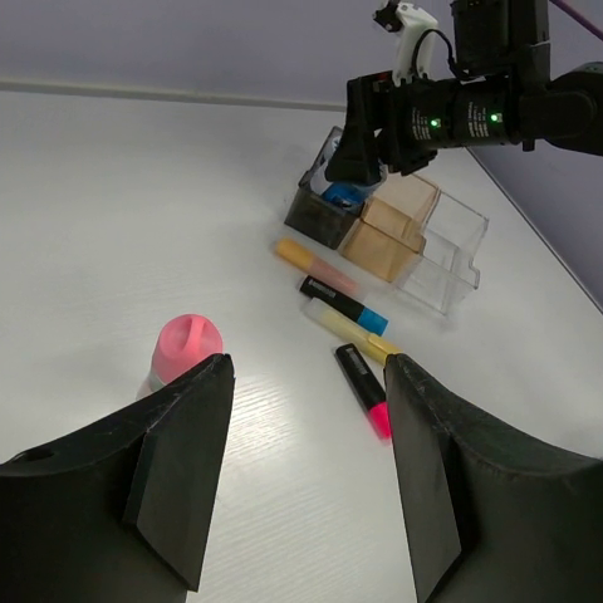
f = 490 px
Q1. If the camera image were flipped horizontally, on which side of the pink cap seen at (190,338) would the pink-black marker seen at (368,390) appear, left or right?
A1. Left.

Q2. To carry the pink-black marker seen at (368,390) over to the pink cap seen at (190,338), should the arm head toward the right side of the frame?
A2. No.

Q3. If the camera fired its flash, would the pink-black marker seen at (368,390) catch less of that light than the pink cap seen at (190,338)?
A3. Yes.

Q4. Suppose you list the objects from nearest to farthest relative to the camera. Is the pink cap seen at (190,338) listed earlier than the pink-black marker seen at (368,390)?
A4. Yes.

Q5. If the gripper slid straight sideways into the yellow marker seen at (374,346), which side of the yellow marker seen at (374,346), as the camera sees it, would not take the hit, right or left?
A5. Right.

